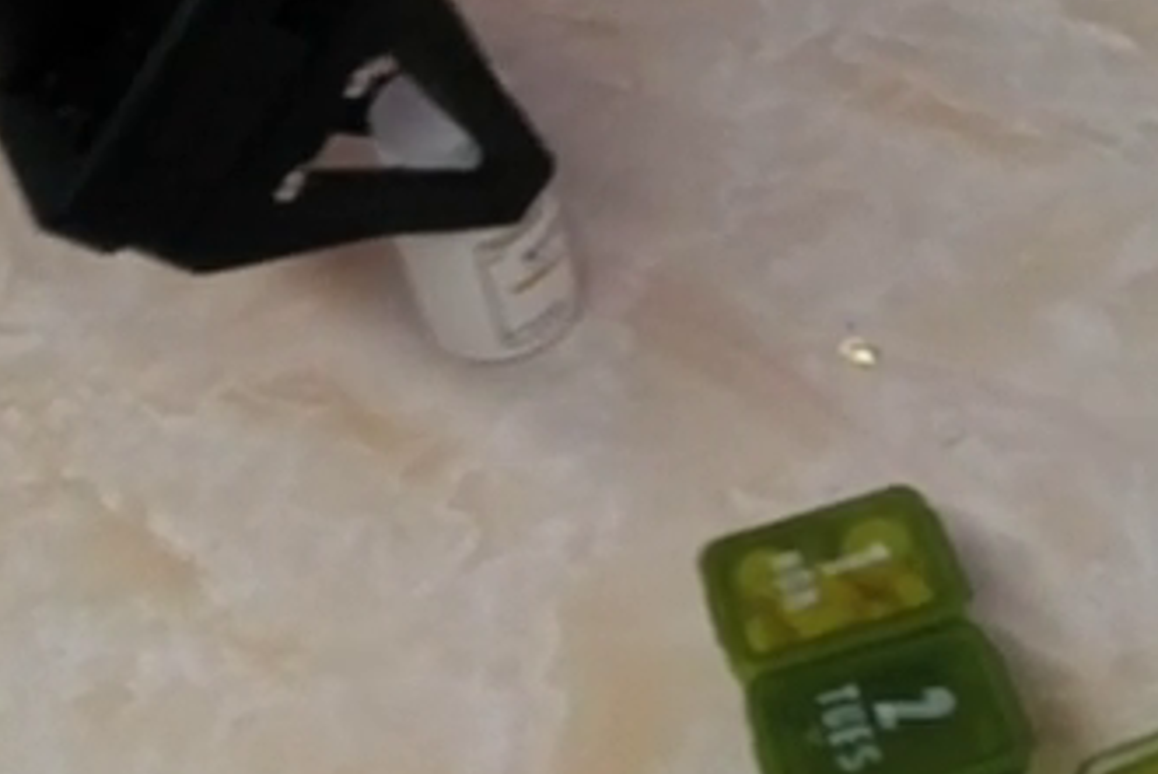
The small green square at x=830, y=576, compared to the white bottle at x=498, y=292, appears on the right side in the image.
In image terms, the vertical direction the white bottle must move to reach the small green square is down.
